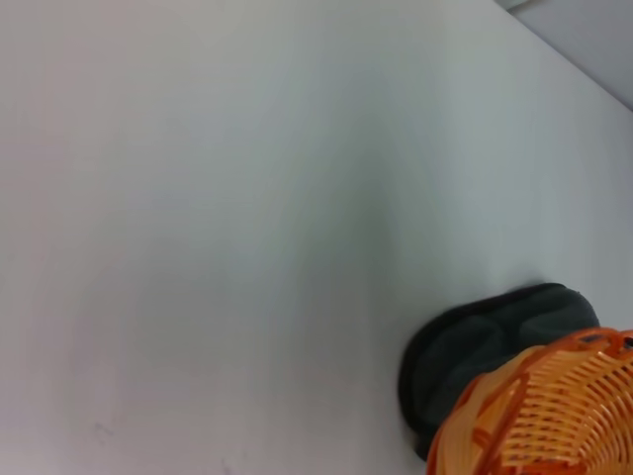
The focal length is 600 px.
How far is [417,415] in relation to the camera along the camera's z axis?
33.4 centimetres

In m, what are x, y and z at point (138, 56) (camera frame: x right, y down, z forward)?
(-0.076, -0.081, 0.262)

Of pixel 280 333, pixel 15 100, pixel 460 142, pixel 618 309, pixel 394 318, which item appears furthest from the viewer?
pixel 618 309

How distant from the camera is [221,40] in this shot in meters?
0.288

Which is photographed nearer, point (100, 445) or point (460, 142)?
point (100, 445)

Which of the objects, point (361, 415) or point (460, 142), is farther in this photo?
point (460, 142)

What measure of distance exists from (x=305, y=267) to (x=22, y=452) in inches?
5.71

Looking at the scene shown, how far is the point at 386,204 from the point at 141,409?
0.175 meters

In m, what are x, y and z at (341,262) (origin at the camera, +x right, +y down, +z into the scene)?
(0.014, 0.010, 0.319)

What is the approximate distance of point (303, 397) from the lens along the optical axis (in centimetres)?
29.3

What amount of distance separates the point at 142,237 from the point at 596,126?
17.86 inches

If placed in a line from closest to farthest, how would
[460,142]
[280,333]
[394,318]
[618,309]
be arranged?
[280,333] → [394,318] → [460,142] → [618,309]

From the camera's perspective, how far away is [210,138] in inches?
10.94

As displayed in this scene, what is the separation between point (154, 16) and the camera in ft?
0.881

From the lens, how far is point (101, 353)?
23.8cm

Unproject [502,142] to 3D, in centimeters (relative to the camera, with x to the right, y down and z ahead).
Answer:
(13.7, -7.5, 44.7)

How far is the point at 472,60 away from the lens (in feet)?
1.427

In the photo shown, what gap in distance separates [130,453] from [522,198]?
33.2 cm

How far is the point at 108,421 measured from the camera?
237 millimetres

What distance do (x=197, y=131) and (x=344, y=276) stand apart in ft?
0.350

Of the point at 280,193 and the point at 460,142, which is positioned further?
the point at 460,142

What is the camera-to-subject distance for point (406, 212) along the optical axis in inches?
14.09

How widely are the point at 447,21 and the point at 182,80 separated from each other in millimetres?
225
